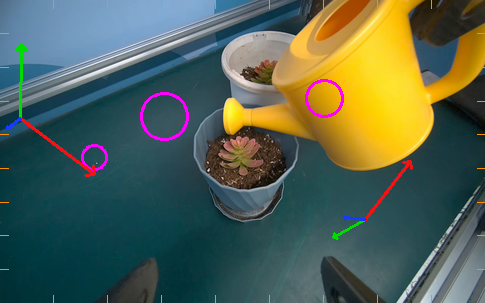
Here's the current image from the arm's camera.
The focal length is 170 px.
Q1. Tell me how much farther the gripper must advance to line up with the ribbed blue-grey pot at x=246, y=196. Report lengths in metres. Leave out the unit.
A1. 0.101

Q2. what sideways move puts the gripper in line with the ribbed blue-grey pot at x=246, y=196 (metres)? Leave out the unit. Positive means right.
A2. +0.008

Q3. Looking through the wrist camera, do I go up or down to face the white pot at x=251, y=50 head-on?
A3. up

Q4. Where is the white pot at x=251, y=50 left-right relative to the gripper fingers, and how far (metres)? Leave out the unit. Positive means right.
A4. +0.024

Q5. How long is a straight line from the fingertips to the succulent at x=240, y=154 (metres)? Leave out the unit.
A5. 0.157

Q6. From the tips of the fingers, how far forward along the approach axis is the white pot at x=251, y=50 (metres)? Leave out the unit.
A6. 0.328

